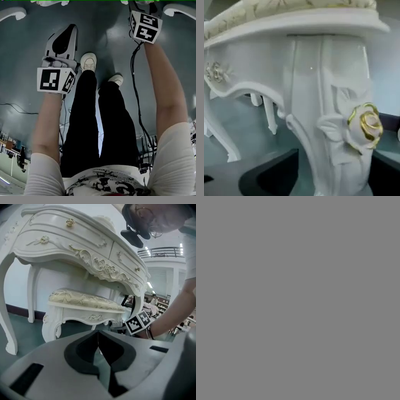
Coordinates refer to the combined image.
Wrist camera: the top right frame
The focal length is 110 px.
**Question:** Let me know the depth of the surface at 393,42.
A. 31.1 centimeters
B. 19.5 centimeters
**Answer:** A

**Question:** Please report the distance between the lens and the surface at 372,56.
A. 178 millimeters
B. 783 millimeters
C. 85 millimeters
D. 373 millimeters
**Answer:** D

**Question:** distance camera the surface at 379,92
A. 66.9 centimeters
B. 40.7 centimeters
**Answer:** B

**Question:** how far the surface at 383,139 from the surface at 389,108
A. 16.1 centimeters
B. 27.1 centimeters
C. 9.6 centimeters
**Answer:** A

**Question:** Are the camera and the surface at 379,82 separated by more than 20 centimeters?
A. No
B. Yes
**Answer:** B

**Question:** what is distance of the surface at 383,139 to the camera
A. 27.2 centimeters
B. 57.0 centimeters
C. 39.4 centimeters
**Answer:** C

